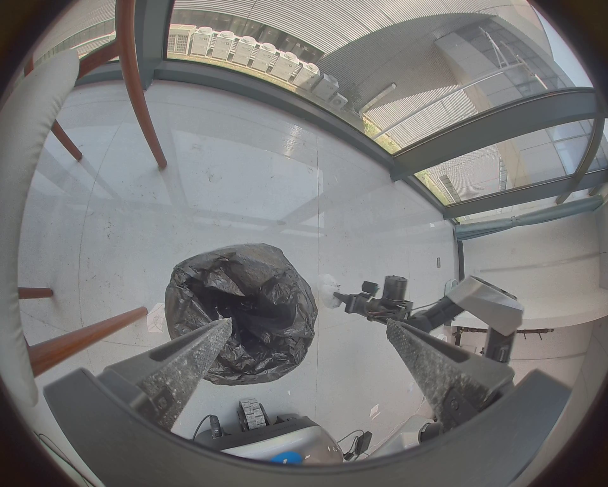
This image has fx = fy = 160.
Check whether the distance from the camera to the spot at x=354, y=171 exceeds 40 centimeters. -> yes
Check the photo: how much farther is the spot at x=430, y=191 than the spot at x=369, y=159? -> 45.4 centimeters
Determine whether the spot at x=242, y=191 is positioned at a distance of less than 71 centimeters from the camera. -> yes
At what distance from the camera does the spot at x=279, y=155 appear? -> 57.0 centimeters
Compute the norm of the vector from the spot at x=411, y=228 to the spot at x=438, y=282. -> 81.8 centimeters
